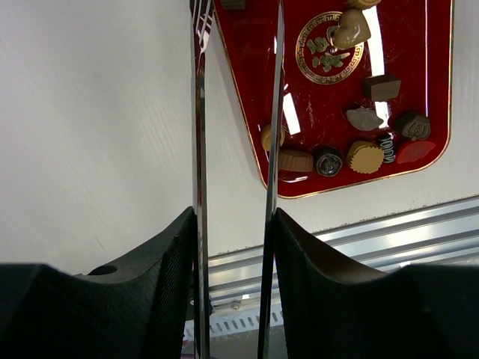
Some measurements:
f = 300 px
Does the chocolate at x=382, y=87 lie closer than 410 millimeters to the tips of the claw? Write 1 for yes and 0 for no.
1
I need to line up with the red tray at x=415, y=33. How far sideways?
That's 143 millimeters to the right.
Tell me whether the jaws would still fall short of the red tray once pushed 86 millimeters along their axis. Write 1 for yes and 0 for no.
1
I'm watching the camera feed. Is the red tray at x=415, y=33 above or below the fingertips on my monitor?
The red tray at x=415, y=33 appears above the fingertips in the photo.
